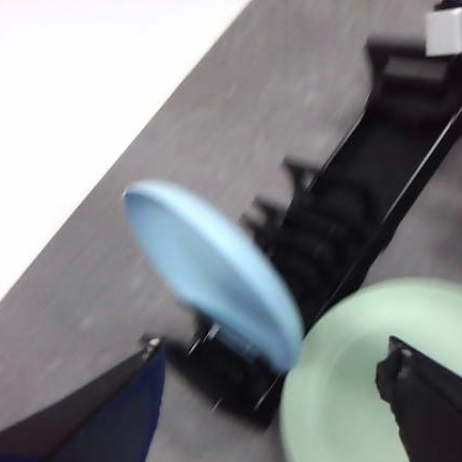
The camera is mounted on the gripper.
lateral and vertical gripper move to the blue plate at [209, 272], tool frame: Left: 6.4 centimetres, down: 10.6 centimetres.
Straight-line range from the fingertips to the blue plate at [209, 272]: 33.9 centimetres.
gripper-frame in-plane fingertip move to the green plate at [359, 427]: Right: 6.9 centimetres, down: 20.3 centimetres.
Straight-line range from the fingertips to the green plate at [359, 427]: 30.3 centimetres.
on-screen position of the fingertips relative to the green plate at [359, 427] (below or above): Above.
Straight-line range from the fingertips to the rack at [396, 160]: 42.3 centimetres.
